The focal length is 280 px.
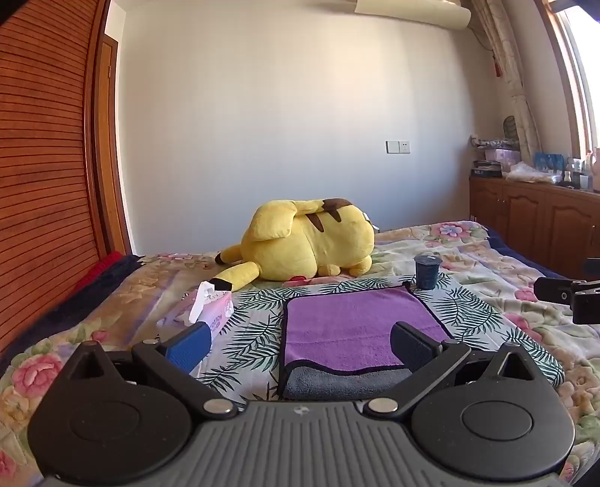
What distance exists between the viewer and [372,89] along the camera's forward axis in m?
1.567

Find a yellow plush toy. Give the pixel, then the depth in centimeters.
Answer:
(308, 240), 78.0 centimeters

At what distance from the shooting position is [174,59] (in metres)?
1.418

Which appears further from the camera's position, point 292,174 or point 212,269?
point 292,174

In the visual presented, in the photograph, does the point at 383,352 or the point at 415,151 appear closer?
the point at 383,352

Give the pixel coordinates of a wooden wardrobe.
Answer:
(45, 187)

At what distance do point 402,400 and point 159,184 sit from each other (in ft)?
6.547

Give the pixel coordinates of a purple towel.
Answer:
(356, 330)

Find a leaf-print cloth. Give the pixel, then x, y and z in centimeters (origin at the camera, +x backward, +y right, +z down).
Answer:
(255, 337), at (-48.5, -8.5, 14.0)

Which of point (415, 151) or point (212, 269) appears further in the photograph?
point (415, 151)

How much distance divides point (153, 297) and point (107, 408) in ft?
2.312

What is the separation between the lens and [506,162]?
1393 millimetres

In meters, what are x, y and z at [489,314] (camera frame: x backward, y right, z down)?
(-0.466, 0.377, 0.110)

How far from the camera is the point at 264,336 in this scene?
0.482 metres

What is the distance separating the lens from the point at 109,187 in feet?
4.897

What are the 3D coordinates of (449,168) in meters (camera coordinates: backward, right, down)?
(-1.730, 1.053, -0.658)

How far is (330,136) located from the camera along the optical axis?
166.3cm

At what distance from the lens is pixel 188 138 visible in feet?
5.288

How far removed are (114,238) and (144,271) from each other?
1.066 metres

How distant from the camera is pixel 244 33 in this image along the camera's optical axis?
1.401m

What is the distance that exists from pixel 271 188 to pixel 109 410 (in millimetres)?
1780
